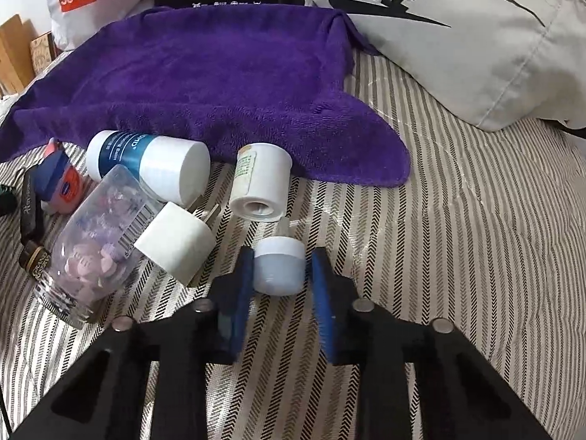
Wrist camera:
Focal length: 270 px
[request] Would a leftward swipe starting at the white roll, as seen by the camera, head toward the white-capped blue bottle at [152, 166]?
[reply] yes
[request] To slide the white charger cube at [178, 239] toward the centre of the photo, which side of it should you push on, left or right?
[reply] left
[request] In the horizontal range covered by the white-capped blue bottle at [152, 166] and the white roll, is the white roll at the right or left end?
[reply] right
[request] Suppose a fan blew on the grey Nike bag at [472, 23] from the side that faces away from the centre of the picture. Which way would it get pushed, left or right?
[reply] left
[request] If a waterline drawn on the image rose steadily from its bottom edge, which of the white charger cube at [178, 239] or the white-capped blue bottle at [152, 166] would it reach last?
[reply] the white-capped blue bottle
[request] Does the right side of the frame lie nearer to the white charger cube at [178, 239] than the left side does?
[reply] no
